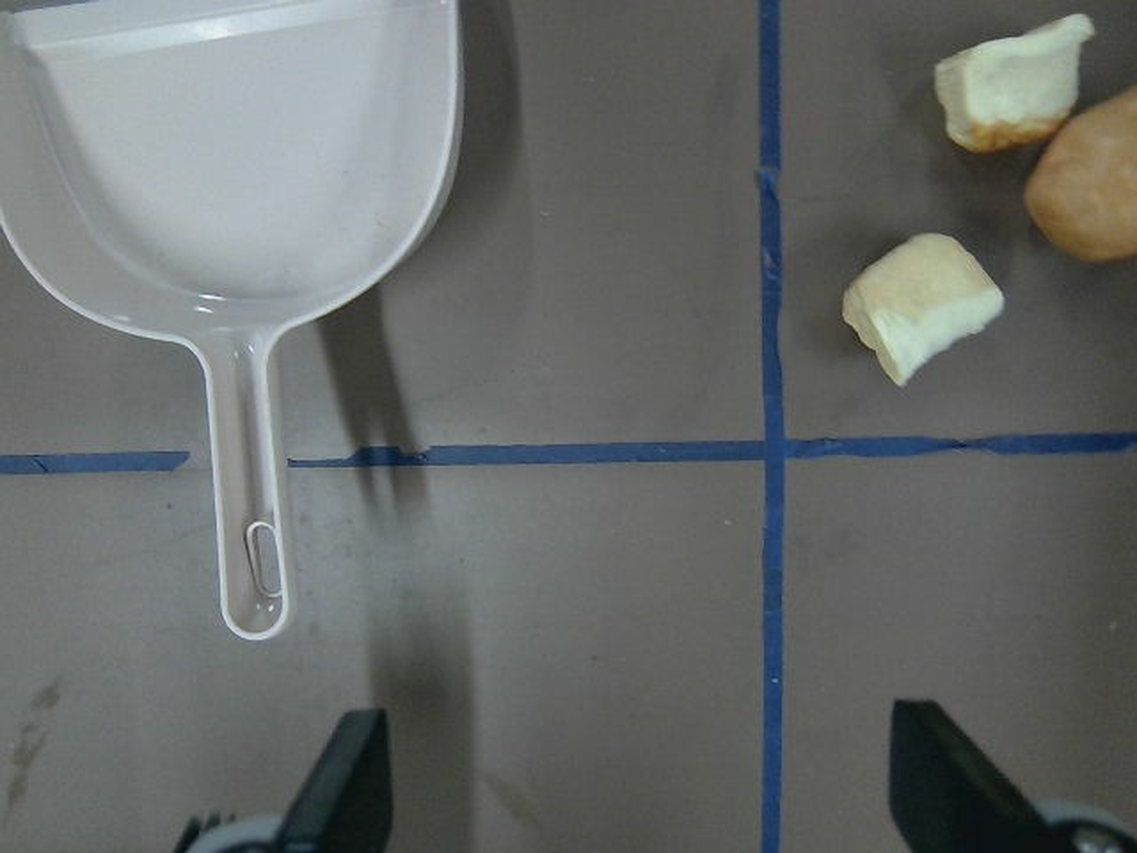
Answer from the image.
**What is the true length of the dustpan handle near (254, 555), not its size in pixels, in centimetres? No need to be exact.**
I'd guess 13 cm.

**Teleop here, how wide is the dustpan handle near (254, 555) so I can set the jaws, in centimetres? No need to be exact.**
About 3 cm, judging by the image.

